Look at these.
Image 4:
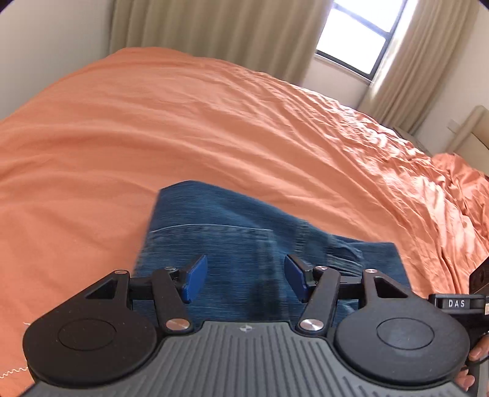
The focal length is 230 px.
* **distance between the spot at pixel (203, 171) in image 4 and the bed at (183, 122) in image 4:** 133 millimetres
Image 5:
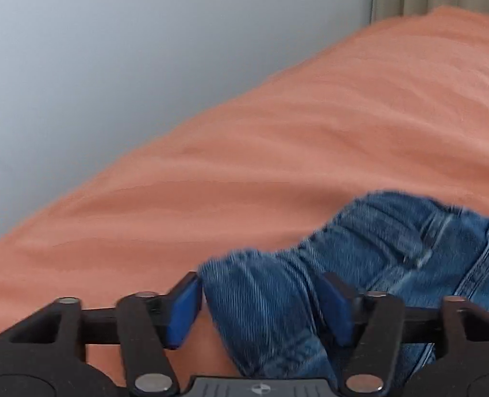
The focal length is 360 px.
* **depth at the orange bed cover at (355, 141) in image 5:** 302 millimetres
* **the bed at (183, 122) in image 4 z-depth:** 393 millimetres
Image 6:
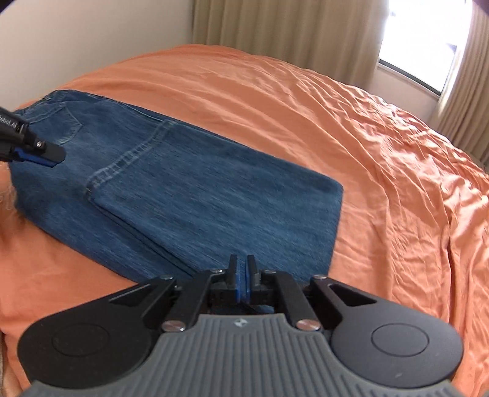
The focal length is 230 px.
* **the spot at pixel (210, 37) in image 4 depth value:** 1076 millimetres
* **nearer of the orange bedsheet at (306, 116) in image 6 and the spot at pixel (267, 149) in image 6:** the spot at pixel (267, 149) in image 6
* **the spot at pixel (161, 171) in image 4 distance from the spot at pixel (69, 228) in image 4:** 148 millimetres
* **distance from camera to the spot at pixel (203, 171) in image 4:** 327 millimetres
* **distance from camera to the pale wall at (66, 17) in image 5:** 527 millimetres
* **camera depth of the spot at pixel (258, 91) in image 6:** 499 millimetres
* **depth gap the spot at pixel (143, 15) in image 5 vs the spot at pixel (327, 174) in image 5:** 363 millimetres
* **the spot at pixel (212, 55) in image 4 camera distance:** 1160 millimetres
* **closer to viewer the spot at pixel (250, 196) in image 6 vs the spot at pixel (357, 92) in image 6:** the spot at pixel (250, 196) in image 6
